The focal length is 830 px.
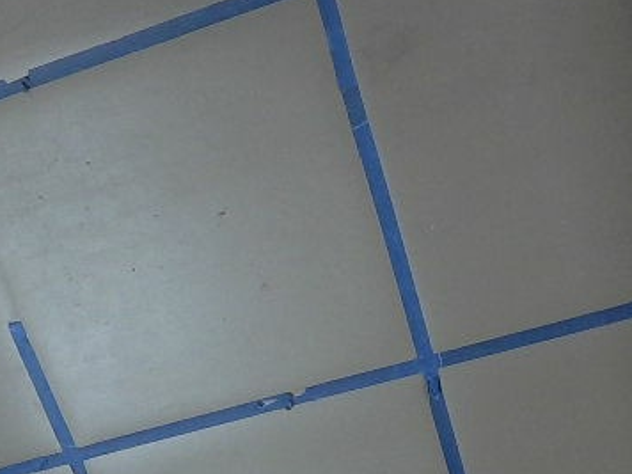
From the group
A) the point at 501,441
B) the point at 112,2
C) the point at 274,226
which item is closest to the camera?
the point at 112,2

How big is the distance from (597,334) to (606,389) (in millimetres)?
38

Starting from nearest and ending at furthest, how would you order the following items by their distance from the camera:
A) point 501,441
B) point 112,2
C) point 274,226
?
point 112,2
point 274,226
point 501,441

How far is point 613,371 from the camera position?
52.3 centimetres

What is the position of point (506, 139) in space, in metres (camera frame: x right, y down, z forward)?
(0.108, -0.055, 0.486)

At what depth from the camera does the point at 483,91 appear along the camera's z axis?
1.571 feet

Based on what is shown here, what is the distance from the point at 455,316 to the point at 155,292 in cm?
18.7

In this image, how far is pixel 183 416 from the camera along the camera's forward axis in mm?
536

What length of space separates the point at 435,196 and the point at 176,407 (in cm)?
21.5

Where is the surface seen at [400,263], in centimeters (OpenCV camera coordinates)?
(5.1, 1.6, 50.6)

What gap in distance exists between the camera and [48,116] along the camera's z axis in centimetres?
48.5

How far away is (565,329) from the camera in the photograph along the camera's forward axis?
516mm

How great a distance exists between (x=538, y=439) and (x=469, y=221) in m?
0.154

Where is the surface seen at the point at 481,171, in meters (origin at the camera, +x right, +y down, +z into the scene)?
(0.096, -0.038, 0.491)

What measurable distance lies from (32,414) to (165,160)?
7.81 inches

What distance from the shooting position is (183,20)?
0.470 m

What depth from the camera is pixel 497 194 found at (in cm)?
49.4

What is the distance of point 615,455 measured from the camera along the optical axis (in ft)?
1.764

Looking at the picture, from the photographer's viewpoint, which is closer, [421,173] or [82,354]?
[421,173]

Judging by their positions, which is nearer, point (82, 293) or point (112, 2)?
point (112, 2)

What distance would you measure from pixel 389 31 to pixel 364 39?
0.047 feet

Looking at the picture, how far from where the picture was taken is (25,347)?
52.4 cm

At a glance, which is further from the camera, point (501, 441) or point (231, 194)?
point (501, 441)
